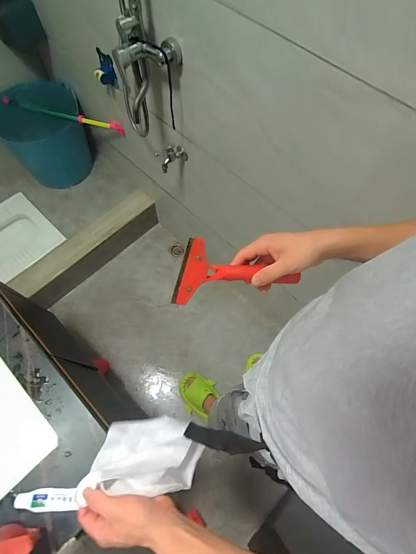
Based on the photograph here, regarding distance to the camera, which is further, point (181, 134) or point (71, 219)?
point (71, 219)

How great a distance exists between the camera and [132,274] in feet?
5.288

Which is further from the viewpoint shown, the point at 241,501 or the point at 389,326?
the point at 241,501

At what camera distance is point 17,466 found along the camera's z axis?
2.437 ft

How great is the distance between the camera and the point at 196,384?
1.321 m

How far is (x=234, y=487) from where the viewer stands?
4.091ft

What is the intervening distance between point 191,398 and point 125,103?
1236 millimetres

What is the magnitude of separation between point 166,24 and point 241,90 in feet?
0.888

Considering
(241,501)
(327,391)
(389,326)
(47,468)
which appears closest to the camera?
(389,326)

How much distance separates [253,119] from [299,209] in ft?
0.948

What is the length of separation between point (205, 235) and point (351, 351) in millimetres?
1173

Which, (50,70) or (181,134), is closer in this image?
(181,134)

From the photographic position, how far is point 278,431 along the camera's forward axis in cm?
41.3

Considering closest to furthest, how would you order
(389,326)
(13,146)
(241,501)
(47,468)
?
1. (389,326)
2. (47,468)
3. (241,501)
4. (13,146)

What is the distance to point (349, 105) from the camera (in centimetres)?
55.6

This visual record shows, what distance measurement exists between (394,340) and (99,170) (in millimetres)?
1736

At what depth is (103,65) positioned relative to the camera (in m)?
1.071

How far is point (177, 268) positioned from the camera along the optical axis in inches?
64.51

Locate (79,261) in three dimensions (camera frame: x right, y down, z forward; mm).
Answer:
(-631, -79, 1420)

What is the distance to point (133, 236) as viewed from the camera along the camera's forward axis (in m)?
1.648

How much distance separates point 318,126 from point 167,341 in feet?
3.815

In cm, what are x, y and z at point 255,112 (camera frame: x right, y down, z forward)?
(12.7, -44.0, 77.1)

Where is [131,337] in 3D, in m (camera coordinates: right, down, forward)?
(-0.385, 0.305, 1.453)
